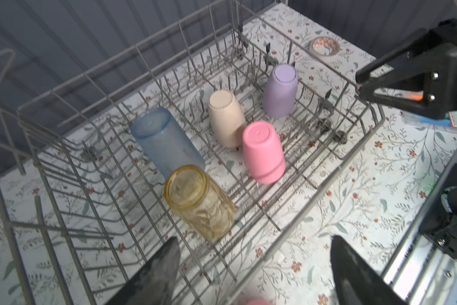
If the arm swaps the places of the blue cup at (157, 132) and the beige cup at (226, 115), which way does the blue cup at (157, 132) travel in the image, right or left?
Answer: right
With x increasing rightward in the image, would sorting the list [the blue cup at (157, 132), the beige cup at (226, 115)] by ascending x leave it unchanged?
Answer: yes
